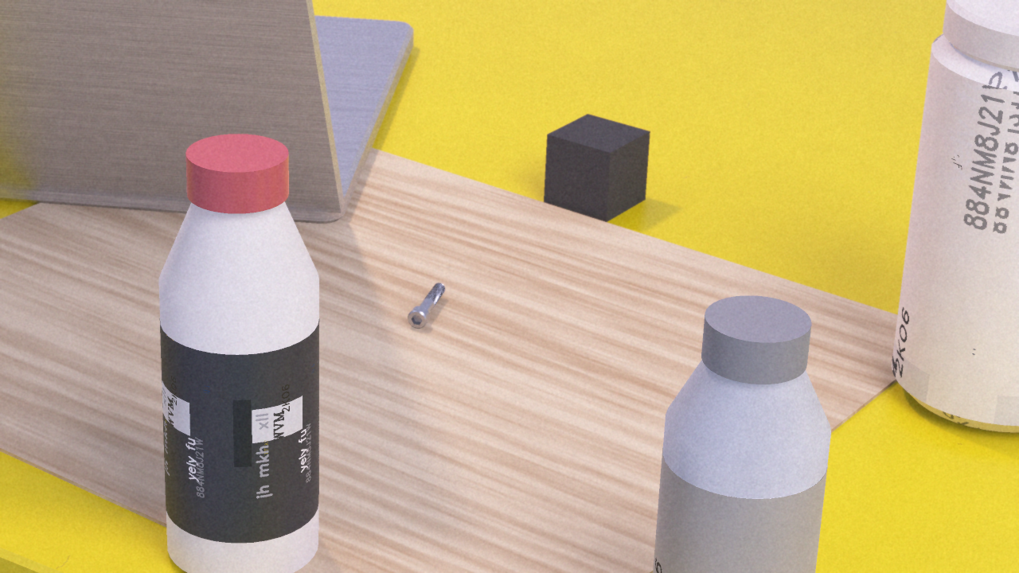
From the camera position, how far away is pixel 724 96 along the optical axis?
3.618ft

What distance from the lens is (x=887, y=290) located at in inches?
35.67

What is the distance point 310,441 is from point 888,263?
33.4 centimetres

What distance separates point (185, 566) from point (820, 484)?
201mm

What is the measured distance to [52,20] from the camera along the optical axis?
0.836 metres

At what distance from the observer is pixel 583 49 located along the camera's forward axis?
115.8cm

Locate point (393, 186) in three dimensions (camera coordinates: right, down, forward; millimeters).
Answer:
(-51, -44, 980)

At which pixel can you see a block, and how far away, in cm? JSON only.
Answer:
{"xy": [596, 167], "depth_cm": 95.0}

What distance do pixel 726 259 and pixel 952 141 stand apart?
0.591 ft

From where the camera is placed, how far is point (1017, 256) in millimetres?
764

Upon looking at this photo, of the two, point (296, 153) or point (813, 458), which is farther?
point (296, 153)

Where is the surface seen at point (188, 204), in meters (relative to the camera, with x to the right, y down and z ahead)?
(-0.136, -0.034, 0.941)

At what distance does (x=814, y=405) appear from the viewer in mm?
631

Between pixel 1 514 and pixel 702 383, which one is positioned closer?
pixel 702 383

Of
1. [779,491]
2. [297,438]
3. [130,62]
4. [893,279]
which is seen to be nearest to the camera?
[779,491]

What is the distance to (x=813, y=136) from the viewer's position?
1.059 metres

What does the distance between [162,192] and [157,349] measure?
0.402ft

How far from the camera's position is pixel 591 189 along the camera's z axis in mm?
956
